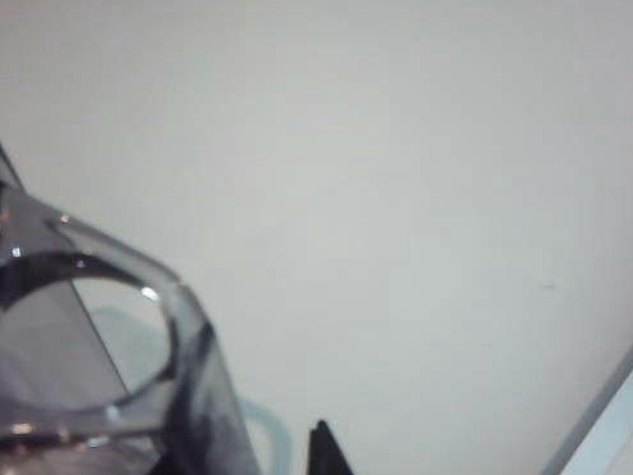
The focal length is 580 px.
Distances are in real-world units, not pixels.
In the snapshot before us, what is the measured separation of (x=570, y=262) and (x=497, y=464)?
0.072 meters

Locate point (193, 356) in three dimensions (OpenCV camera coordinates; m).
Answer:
(-0.039, 0.037, 0.185)

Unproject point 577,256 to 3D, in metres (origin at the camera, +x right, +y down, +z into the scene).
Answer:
(0.084, 0.006, 0.190)

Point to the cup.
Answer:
(64, 347)

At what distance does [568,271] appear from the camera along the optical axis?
187mm

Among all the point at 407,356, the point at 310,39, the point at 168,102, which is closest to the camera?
the point at 407,356

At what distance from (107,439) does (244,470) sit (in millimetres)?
42

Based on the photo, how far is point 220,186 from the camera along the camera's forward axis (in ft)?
0.798

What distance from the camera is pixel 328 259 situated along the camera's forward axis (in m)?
0.205

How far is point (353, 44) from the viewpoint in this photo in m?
0.309

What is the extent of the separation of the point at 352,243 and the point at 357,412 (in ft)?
0.212

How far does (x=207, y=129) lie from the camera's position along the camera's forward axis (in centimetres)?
27.4

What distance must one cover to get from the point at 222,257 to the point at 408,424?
0.091 meters

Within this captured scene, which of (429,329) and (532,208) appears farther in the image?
(532,208)

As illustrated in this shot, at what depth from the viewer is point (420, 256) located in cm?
20.0

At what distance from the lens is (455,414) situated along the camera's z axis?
16.0 centimetres

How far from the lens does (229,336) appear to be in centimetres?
18.9

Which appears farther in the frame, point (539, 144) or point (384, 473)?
point (539, 144)
